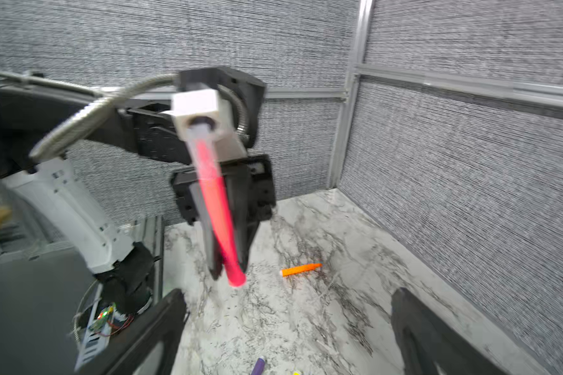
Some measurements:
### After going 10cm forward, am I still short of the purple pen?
yes

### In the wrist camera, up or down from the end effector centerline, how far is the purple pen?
37.7cm down

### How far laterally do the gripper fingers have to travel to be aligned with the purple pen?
6.0cm to the left

